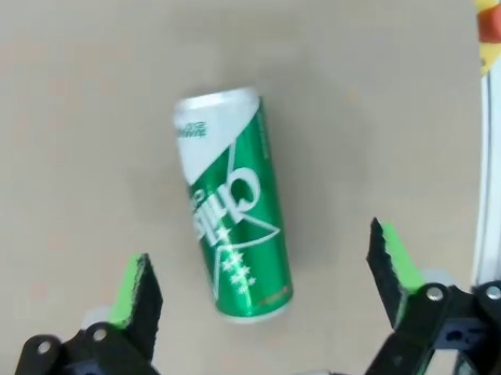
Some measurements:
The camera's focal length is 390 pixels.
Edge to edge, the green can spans 1.9 inches.
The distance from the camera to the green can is 8.0 inches.
